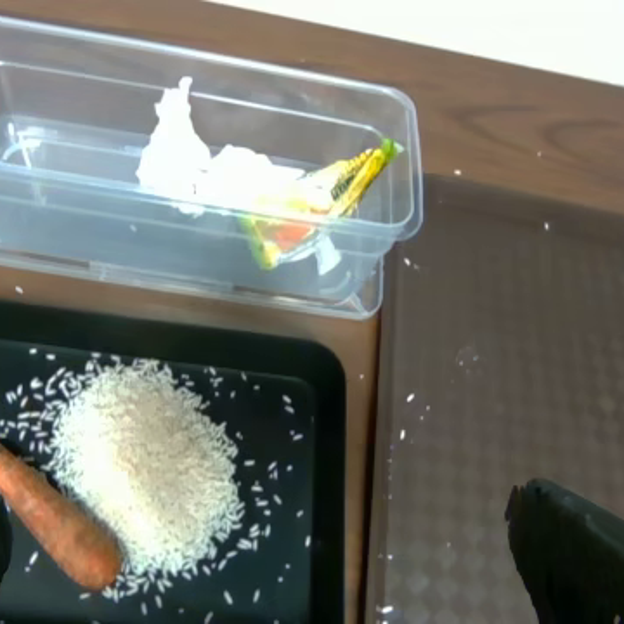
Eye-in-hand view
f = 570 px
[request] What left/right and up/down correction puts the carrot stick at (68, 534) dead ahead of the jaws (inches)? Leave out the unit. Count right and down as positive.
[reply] (-4, +7)
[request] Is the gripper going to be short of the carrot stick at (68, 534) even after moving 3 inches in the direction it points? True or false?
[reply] True.
